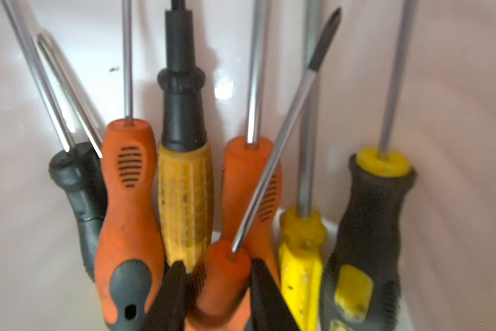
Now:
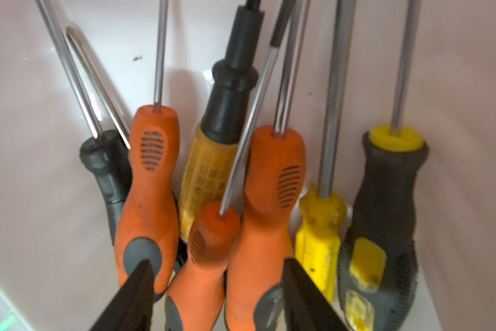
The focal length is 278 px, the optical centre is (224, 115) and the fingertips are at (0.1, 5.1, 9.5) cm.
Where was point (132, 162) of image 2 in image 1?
[107, 178]
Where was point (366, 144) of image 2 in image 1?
[353, 167]
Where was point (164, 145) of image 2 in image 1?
[142, 160]
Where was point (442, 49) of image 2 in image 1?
[425, 73]
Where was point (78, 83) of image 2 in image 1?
[48, 93]
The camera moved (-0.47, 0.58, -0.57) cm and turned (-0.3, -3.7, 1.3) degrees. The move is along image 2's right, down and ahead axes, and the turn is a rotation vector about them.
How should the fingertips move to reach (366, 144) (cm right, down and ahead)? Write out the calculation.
In image 1: (353, 167)
Lens distortion: small
Without the rotation = (353, 167) rotated by (0.3, 3.7, -1.3) degrees = (377, 164)
Parallax in y = 164 - 144 = 20 px
Pixels from centre = 164 - 115 = 49 px
Depth = (focal length × move down - pixels from centre × move ahead) / parallax = (278 × 0.58 - 49 × (-0.57)) / 20 = (161.24 - (-27.93)) / 20 = 189.17 / 20 = 9.5 cm
Right of the camera = (x - centre x) × depth / focal length = (366 - 224) × 9.5 / 278 = 4.9 cm
Down from the camera = (y - centre y) × depth / focal length = (144 - 115) × 9.5 / 278 = 1.0 cm
From the fingertips = (right, down, depth) - fingertips = (4.9, 1.0, 9.5) - (0.1, 5.1, 9.5) = (4.8, -4.1, 0.0) cm
Is that point where the fingertips would close? no
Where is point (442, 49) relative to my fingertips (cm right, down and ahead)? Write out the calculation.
In image 1: (425, 73)
Lens distortion: small, but non-square pixels can throw off triangulation
Estimated depth ≈ 8.3 cm
Right of the camera = (x - centre x) × depth / focal length = (442 - 224) × 8.3 / 278 = 6.5 cm
Down from the camera = (y - centre y) × depth / focal length = (49 - 115) × 8.3 / 278 = -2.0 cm
From the fingertips = (right, down, depth) - fingertips = (6.5, -2.0, 8.3) - (0.1, 5.1, 9.5) = (6.4, -7.1, -1.2) cm
Is that point where the fingertips would close? no
